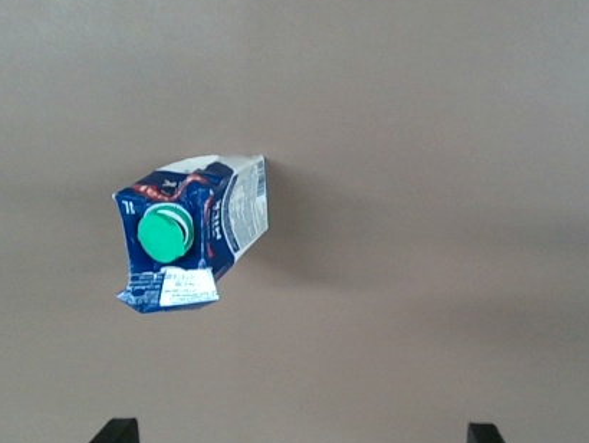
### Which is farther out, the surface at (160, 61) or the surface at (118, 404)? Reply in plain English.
The surface at (118, 404) is more distant.

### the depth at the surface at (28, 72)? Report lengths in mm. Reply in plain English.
The depth is 521 mm.

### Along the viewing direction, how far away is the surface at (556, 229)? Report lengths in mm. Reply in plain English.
That's 503 mm.

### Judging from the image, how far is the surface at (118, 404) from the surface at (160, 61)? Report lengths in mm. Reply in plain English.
roughly 353 mm

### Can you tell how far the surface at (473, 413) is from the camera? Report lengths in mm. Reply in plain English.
About 558 mm from the camera.

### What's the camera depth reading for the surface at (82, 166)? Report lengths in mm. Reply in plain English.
I'd say 538 mm.

